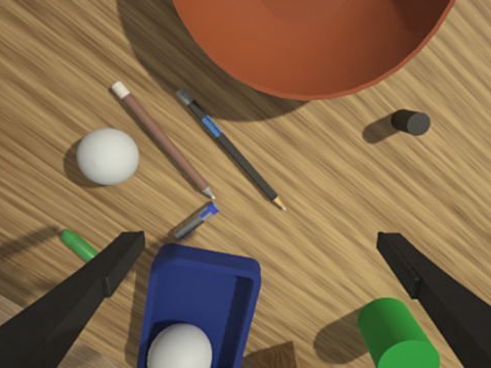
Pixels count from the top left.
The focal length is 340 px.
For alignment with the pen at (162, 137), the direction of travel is left.
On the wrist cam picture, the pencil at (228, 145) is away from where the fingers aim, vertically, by 1.8 cm up.
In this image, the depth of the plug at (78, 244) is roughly 28.7 cm.
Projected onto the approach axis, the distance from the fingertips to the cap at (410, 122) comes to 10.9 cm.
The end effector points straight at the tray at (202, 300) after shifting 5.4 cm left and 12.7 cm down.
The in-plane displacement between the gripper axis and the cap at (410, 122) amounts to 10.7 cm right and 3.9 cm up.
